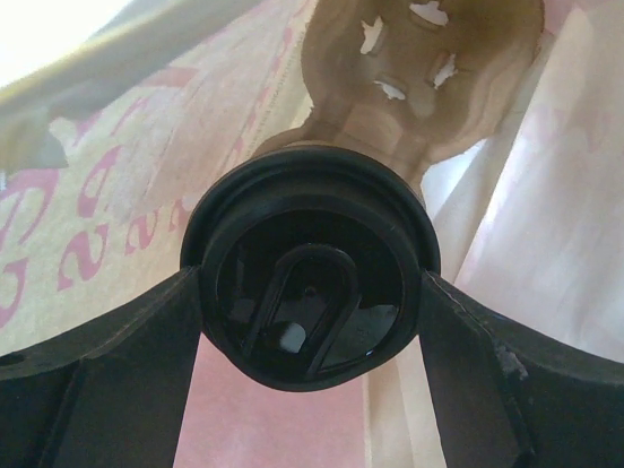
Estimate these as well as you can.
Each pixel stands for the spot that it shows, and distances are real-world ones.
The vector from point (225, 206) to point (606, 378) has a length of 10.5 centimetres.
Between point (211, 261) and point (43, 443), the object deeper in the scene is point (211, 261).
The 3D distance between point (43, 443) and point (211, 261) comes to 7.3 centimetres.
